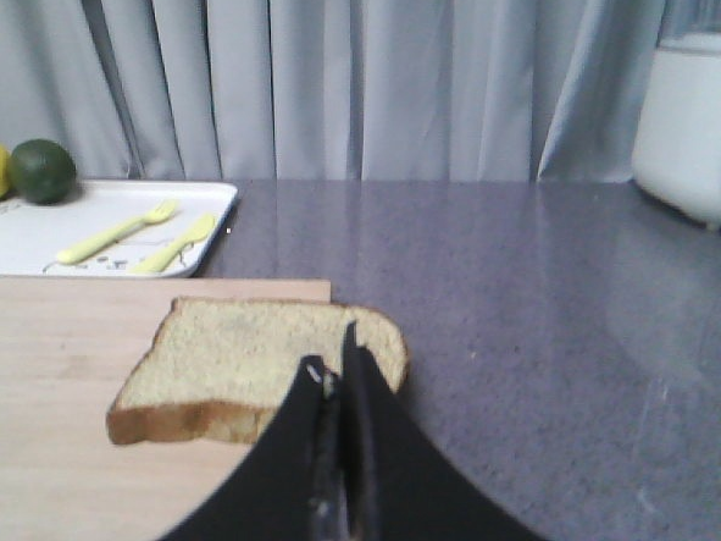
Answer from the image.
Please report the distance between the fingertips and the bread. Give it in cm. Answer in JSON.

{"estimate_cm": 19.8}

